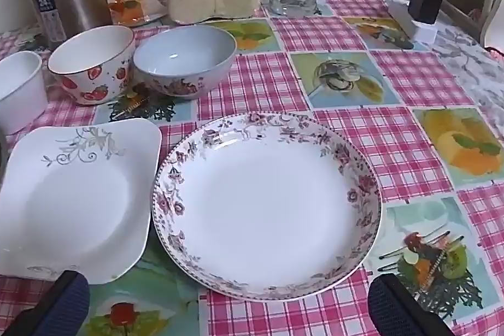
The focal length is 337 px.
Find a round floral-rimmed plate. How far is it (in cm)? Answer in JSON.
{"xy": [266, 208], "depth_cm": 27.2}
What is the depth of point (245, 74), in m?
0.401
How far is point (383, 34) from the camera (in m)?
0.459
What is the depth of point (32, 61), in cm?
37.8
